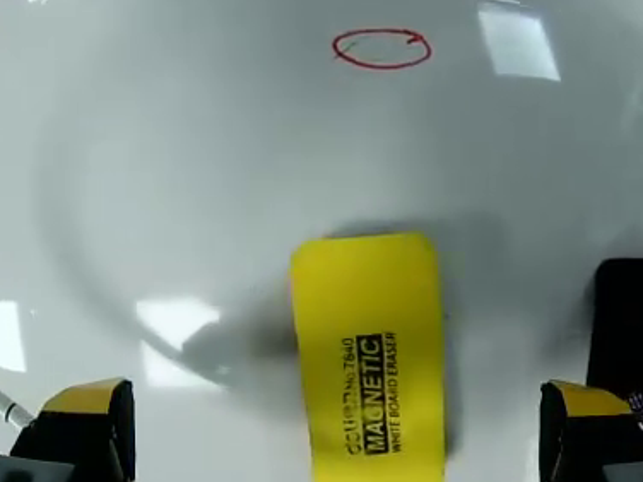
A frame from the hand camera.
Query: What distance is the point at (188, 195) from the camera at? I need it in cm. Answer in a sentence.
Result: The z-distance from the camera to the point at (188, 195) is 14.7 cm.
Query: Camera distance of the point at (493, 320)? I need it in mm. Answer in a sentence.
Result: The distance from the camera to the point at (493, 320) is 138 mm.
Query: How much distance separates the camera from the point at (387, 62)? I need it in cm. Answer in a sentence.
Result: The camera is separated from the point at (387, 62) by 14.7 cm.
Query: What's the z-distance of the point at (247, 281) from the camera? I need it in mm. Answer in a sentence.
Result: The point at (247, 281) has a depth from the camera of 143 mm.
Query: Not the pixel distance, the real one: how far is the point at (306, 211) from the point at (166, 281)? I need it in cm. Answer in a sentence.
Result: distance from the point at (306, 211) to the point at (166, 281) is roughly 6.8 cm
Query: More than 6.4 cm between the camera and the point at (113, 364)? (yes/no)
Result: yes
